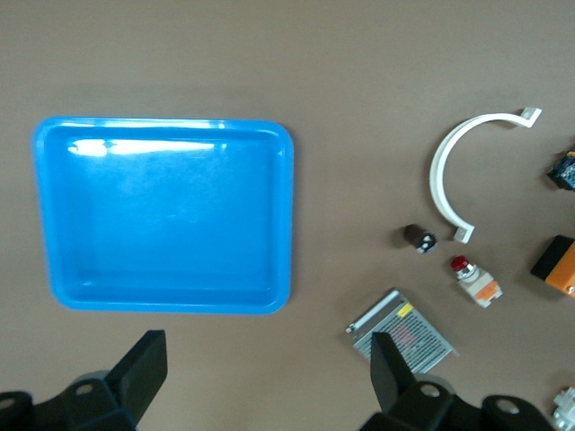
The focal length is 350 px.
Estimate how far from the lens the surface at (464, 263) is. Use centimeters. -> 49.0 cm
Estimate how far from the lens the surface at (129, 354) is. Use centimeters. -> 12.7 cm
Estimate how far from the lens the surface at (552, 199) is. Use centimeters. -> 49.9 cm
